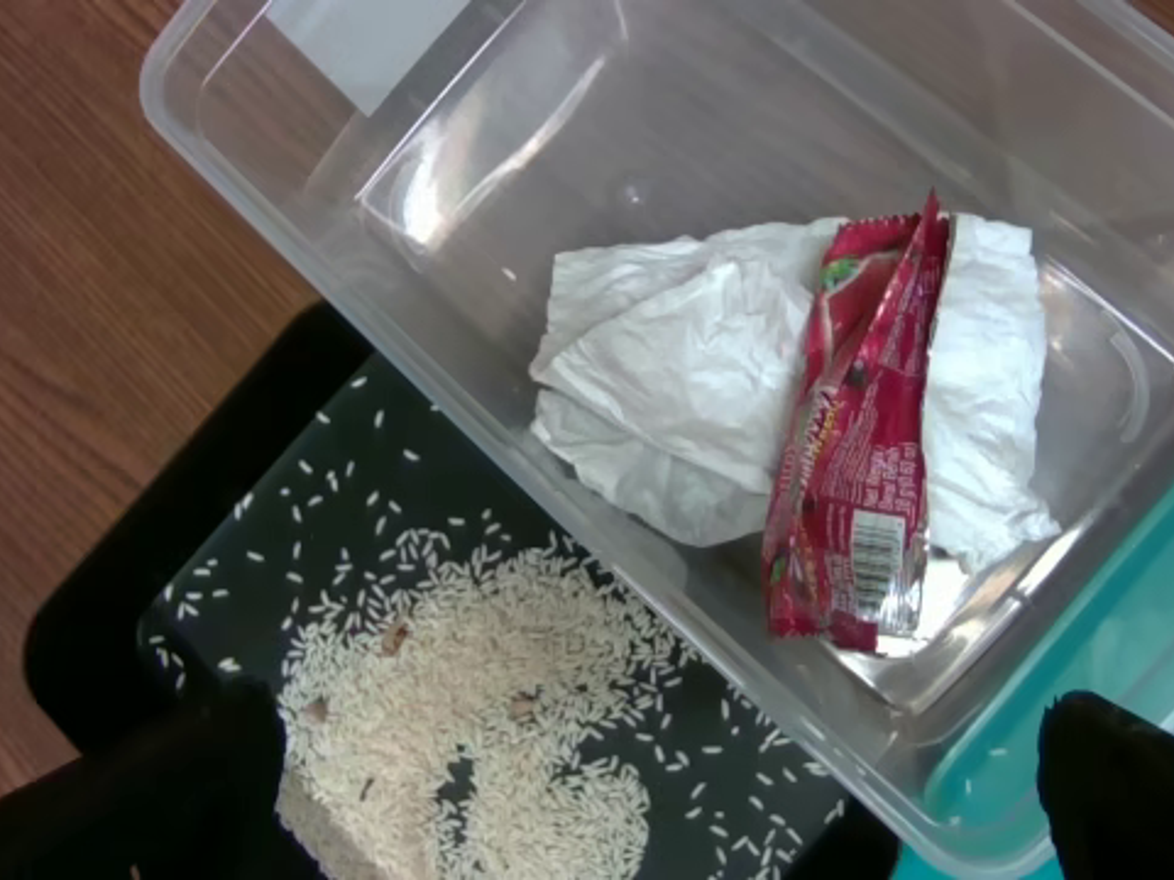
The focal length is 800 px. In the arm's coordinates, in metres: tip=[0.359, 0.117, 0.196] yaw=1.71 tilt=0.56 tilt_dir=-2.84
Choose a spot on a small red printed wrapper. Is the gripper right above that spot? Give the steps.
Small red printed wrapper: pixel (845, 551)
Going straight down, the gripper lands at: (700, 621)
Error right in the picture ≈ 0.041 m
Error up in the picture ≈ 0.017 m
Picture right, in the arm's axes = (cos(yaw), sin(yaw)) = (cos(1.71), sin(1.71)) = (-0.139, 0.990)
Picture up, in the arm's axes = (-sin(yaw), cos(yaw)) = (-0.990, -0.139)
Move = error right · picture right + error up · picture up = 0.041 · (-0.139, 0.990) + 0.017 · (-0.990, -0.139) = (-0.023, 0.038) m
New position = tip + move = (0.359, 0.117) + (-0.023, 0.038) = (0.336, 0.155) m
Length of the move = √((-0.023)² + 0.038²) = 0.044 m
Lined up (within 0.02 m)? 0.044 ≥ 0.02, so no
